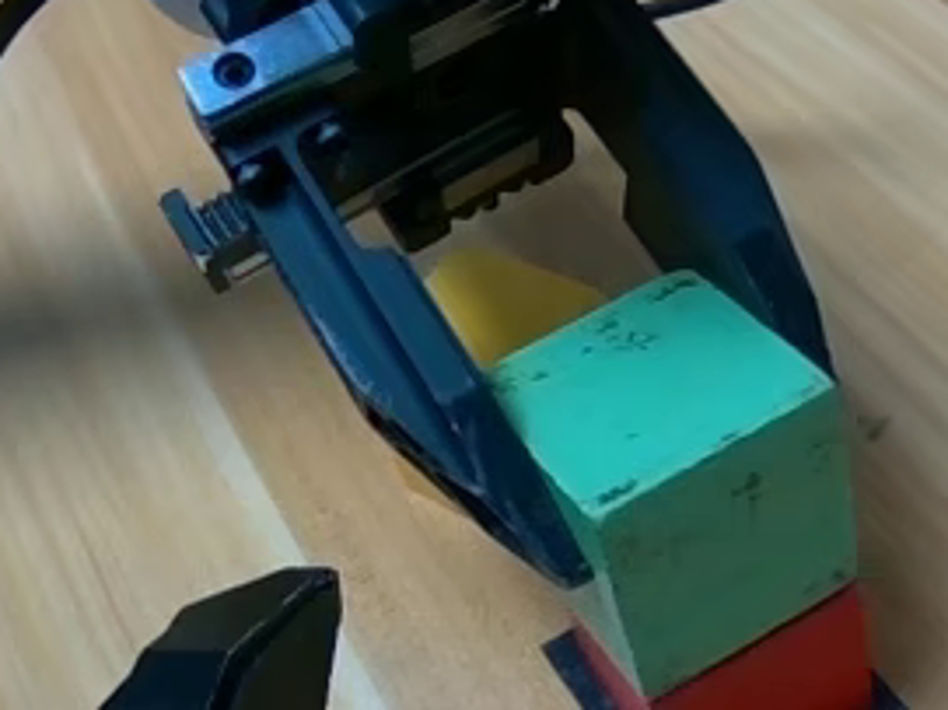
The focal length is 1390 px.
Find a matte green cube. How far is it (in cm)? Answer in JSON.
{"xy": [683, 431], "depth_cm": 20.0}
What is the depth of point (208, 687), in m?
0.100
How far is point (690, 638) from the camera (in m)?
0.221
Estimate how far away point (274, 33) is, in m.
0.212
